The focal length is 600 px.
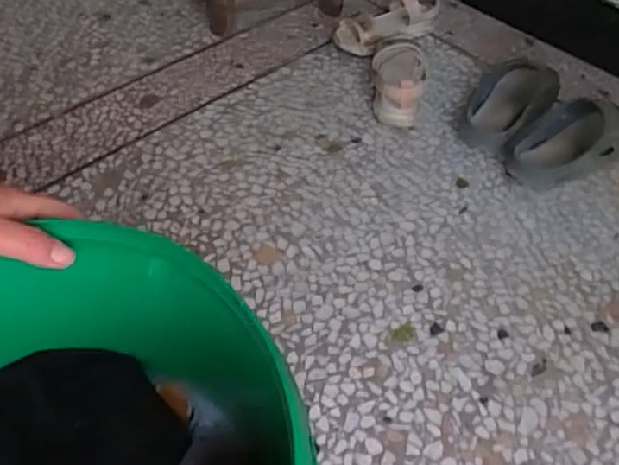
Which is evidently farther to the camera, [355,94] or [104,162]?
[355,94]

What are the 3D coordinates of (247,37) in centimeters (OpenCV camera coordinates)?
(-12.8, -40.1, 123.5)

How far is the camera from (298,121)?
103.3 cm

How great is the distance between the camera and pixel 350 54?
118.5 cm

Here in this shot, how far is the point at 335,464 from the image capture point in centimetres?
64.4

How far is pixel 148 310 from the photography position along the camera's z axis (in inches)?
16.74

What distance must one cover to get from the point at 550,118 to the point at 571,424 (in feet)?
1.85

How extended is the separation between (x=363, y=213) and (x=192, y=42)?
0.59 meters

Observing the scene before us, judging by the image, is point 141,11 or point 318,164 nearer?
point 318,164

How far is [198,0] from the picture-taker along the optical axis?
133.6 centimetres

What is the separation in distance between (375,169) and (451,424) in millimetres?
428

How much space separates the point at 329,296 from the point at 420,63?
52.9 centimetres

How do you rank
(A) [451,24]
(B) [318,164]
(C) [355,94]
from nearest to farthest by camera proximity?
(B) [318,164] < (C) [355,94] < (A) [451,24]

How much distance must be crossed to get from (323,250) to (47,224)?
0.50 meters

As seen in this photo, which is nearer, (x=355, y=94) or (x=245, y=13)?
(x=355, y=94)

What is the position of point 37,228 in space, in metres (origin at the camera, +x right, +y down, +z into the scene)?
(-0.166, -0.002, 0.370)

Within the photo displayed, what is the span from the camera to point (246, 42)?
122.0 cm

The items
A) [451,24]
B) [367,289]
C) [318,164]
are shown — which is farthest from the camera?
[451,24]

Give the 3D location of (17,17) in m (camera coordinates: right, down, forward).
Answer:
(-0.625, -0.460, 1.301)

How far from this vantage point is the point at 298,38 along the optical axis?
123.3 centimetres

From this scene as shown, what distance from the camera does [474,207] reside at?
915mm

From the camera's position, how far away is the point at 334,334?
2.451 ft

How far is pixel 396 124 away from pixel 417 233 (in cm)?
25.3
